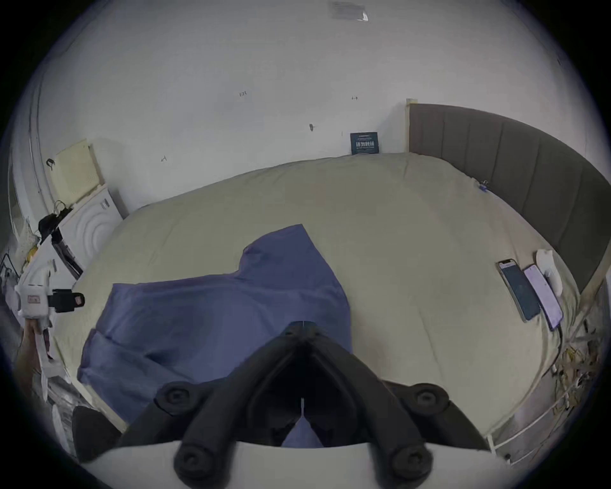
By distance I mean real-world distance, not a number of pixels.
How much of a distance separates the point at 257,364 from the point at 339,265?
0.843 ft

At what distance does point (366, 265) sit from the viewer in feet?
0.979

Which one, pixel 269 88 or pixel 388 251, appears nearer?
pixel 388 251

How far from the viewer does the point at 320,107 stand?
80.5cm

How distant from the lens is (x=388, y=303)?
237mm

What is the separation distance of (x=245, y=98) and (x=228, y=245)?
87.2cm

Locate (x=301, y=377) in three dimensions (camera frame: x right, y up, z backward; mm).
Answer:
(-2, -67, -76)

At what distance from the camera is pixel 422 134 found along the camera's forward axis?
694 mm

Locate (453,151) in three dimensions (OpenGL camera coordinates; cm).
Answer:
(61.5, 38.9, -51.8)

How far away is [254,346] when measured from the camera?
0.215 meters

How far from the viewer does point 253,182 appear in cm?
75.2

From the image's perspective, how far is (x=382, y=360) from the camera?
181 millimetres

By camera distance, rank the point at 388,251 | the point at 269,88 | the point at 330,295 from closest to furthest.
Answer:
1. the point at 330,295
2. the point at 388,251
3. the point at 269,88

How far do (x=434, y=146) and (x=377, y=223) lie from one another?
671 mm

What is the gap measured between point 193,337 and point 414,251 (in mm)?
412

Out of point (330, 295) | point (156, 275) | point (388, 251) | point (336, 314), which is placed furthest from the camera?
point (156, 275)

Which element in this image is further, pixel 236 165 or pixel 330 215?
pixel 236 165

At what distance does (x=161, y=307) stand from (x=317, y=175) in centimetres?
65.2

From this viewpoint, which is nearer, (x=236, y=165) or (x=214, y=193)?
(x=214, y=193)

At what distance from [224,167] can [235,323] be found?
101.3 cm

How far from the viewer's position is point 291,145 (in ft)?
3.061

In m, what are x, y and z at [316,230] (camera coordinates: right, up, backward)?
(0.023, 0.031, -0.394)

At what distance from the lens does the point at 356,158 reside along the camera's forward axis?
808 millimetres
